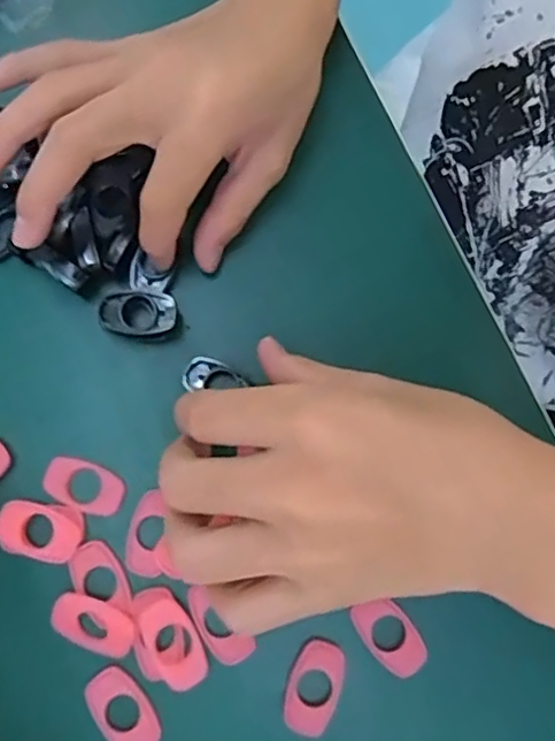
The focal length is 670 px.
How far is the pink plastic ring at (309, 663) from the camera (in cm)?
25.4
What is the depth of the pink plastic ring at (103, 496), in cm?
27.0
